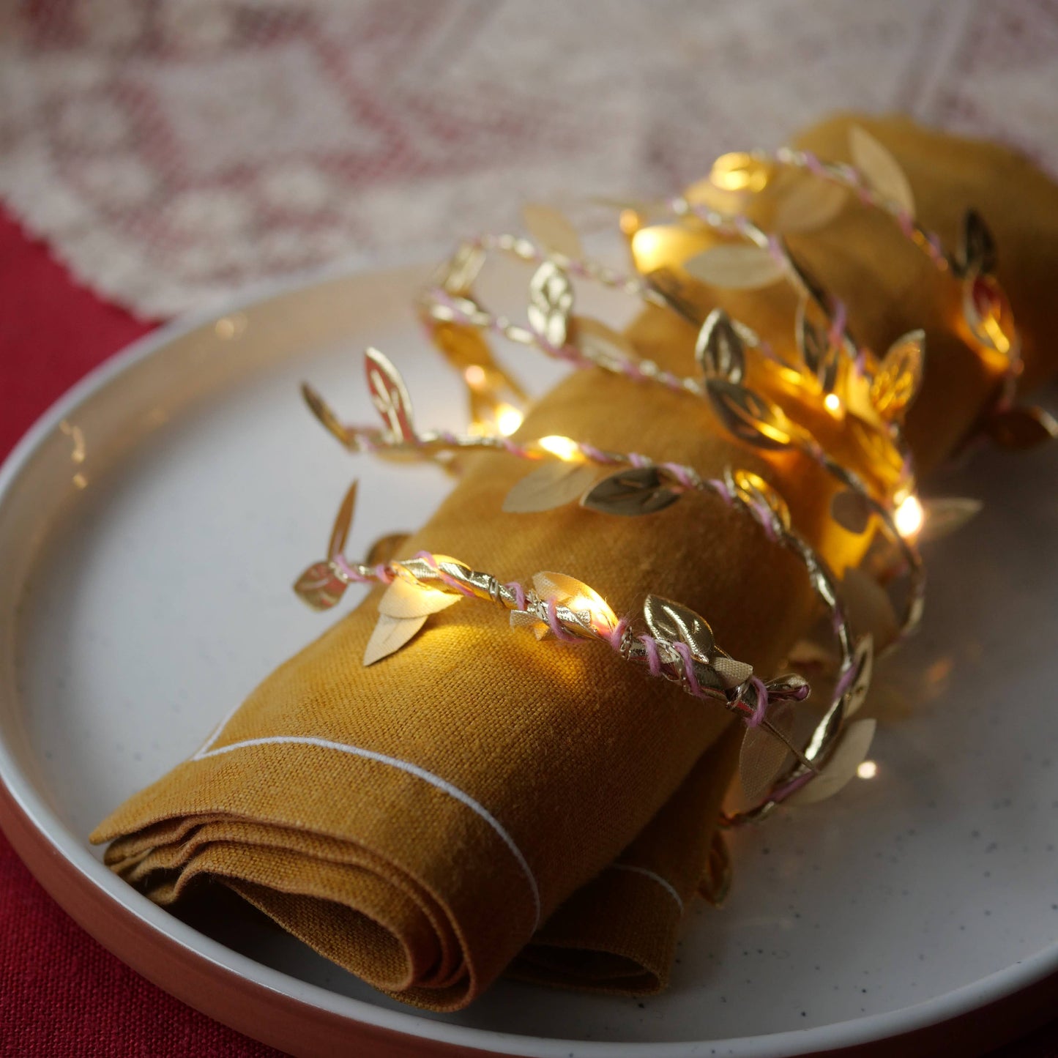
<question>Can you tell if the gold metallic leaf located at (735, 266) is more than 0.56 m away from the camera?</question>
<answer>No</answer>
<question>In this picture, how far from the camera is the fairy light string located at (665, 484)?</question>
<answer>It's about 0.356 m away.</answer>
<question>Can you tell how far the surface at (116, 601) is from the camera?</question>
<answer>Maybe 0.407 m.</answer>
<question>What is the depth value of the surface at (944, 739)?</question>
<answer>0.381 m.</answer>
